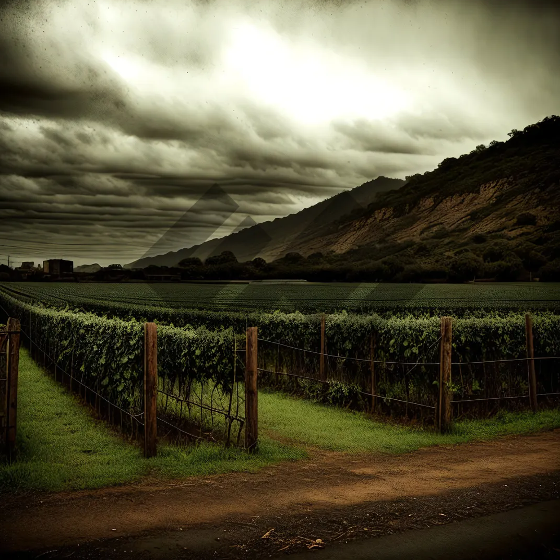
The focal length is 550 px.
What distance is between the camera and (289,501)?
598 centimetres

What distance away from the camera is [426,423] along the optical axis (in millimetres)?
10112

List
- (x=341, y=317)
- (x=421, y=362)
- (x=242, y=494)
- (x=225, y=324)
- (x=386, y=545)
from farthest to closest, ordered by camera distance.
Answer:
(x=225, y=324) > (x=341, y=317) > (x=421, y=362) > (x=242, y=494) > (x=386, y=545)

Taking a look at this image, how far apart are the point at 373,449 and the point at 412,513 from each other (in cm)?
292

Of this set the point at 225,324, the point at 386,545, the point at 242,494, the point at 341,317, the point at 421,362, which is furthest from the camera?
the point at 225,324

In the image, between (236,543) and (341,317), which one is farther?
(341,317)

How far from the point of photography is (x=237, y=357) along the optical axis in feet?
29.8

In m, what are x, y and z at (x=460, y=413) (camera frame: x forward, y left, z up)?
(10.50, -3.43, -2.54)

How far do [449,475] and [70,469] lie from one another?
480 cm

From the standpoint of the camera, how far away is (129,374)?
912 cm

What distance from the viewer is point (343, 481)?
676 centimetres

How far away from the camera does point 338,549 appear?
4.59 m

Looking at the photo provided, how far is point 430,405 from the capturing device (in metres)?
10.4

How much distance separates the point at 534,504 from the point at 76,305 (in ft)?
90.3

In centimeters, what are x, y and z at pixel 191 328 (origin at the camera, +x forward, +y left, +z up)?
(1231, 198, -107)

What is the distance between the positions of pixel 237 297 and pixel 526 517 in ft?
169

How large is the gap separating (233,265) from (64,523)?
237 feet

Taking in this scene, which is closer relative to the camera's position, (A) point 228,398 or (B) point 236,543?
(B) point 236,543

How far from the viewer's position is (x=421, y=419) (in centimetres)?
1023

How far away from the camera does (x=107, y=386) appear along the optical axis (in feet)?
34.4

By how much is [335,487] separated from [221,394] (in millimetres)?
6145

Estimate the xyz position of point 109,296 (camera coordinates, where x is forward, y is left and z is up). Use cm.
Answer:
(5597, 1725, -171)

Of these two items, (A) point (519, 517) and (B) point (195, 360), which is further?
(B) point (195, 360)
